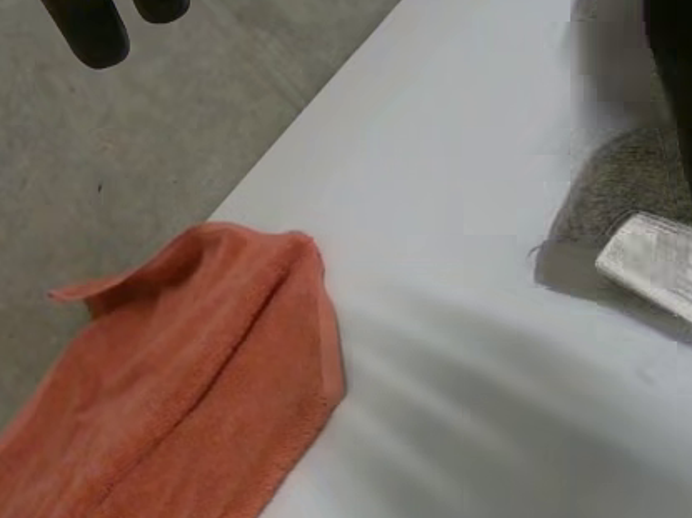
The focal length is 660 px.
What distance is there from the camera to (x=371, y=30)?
2.395 ft

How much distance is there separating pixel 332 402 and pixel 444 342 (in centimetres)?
6.3

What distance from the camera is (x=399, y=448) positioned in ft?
0.93

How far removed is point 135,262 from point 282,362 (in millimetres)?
339

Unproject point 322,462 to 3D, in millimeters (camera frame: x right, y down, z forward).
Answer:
(-11, 94, 310)

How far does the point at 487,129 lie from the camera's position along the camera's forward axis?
1.333 feet

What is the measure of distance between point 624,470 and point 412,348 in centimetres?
12.3

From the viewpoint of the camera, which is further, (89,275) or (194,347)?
(89,275)

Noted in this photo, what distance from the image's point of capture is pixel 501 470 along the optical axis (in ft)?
0.80

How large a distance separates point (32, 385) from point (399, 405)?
18.38 inches

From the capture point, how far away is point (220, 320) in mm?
425

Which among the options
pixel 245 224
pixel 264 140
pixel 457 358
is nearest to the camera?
pixel 457 358

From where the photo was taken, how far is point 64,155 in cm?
60.8

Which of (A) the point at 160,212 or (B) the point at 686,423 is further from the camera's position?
(A) the point at 160,212

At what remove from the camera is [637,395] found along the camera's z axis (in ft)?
0.74

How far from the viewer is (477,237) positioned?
0.34 m

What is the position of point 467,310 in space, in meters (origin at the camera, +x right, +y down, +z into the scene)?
(0.058, 0.024, 0.311)

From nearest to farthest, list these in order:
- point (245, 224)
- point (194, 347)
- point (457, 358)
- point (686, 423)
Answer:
point (686, 423) < point (457, 358) < point (194, 347) < point (245, 224)

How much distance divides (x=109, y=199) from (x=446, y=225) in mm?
393

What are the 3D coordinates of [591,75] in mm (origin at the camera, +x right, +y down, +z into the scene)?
(141, -105, 366)

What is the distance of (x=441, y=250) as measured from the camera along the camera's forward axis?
35.5cm

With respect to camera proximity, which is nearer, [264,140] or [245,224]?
[245,224]

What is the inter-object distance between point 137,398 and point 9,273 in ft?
0.84
